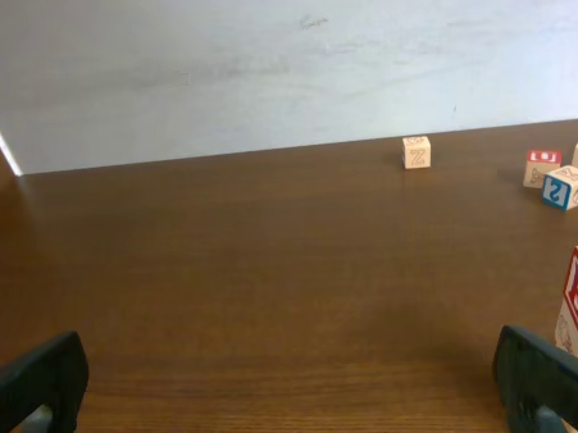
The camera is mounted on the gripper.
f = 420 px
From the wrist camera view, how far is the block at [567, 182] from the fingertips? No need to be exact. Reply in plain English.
0.40 metres.
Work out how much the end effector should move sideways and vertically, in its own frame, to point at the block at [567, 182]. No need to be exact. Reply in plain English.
It's 0.26 metres to the right and 0.08 metres down in the gripper's frame.
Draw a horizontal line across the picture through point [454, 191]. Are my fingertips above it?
No.
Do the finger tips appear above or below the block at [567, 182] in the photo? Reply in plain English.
In the photo, the finger tips are below the block at [567, 182].
